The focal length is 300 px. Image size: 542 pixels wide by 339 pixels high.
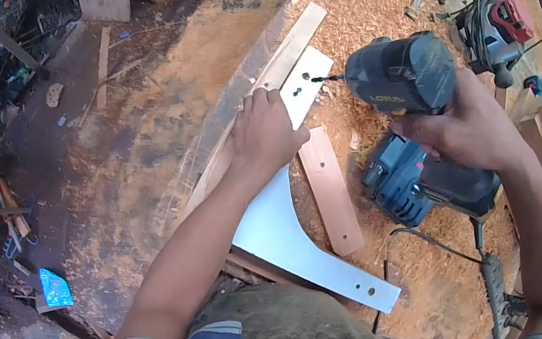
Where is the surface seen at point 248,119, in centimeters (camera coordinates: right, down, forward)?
(-3.1, -7.0, 41.3)

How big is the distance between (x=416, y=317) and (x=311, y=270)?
33.1 centimetres

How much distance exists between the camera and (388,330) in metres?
0.524

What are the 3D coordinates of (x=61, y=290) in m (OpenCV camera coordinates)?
(-1.049, 0.569, 1.112)

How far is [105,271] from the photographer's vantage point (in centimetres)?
118.4

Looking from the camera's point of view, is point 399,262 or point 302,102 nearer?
point 302,102

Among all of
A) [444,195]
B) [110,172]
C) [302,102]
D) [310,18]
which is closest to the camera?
[444,195]

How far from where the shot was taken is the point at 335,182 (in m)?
0.511

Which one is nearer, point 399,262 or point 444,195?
point 444,195

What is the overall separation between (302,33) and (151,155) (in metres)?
0.963

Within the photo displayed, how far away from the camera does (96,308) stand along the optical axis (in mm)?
1158

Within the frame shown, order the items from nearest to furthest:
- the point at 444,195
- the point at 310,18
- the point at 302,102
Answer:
the point at 444,195 → the point at 302,102 → the point at 310,18

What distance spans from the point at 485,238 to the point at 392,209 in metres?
0.347

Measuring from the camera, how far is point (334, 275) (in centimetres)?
44.3

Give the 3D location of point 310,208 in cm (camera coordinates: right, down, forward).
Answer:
(6.8, 6.7, 51.0)

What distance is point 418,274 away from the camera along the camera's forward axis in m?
0.544

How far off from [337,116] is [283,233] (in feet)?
0.810

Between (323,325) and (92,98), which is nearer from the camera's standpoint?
(323,325)

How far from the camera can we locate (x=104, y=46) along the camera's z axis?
124.1cm

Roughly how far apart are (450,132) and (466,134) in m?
0.013

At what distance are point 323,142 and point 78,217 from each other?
1207 mm

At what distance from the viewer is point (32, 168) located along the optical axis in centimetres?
112.6

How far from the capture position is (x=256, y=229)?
42.7 cm
